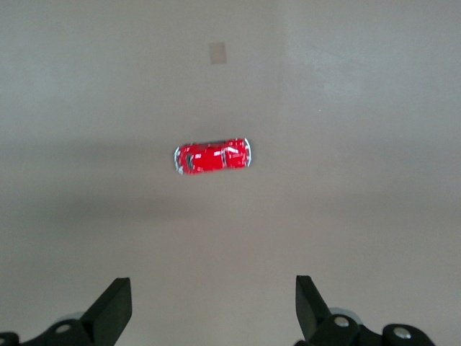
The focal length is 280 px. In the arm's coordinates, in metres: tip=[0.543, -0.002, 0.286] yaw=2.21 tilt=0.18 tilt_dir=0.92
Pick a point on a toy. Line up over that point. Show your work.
Toy: at (213, 156)
Spot straight below the gripper: (216, 170)
Gap right in the picture ≈ -0.003 m
Gap up in the picture ≈ 0.021 m
Picture right, in the arm's axes = (cos(yaw), sin(yaw)) = (cos(2.21), sin(2.21)) = (-0.597, 0.803)
Picture up, in the arm's axes = (-sin(yaw), cos(yaw)) = (-0.803, -0.597)
Move = gap right * picture right + gap up * picture up = -0.003 * (-0.597, 0.803) + 0.021 * (-0.803, -0.597) = (-0.015, -0.015) m
Target = tip + move = (0.543, -0.002) + (-0.015, -0.015) = (0.528, -0.017) m
Length of the move = sqrt((-0.015)^2 + (-0.015)^2) = 0.021 m
Lined up already (within 0.02 m)? 0.021 >= 0.02, so no
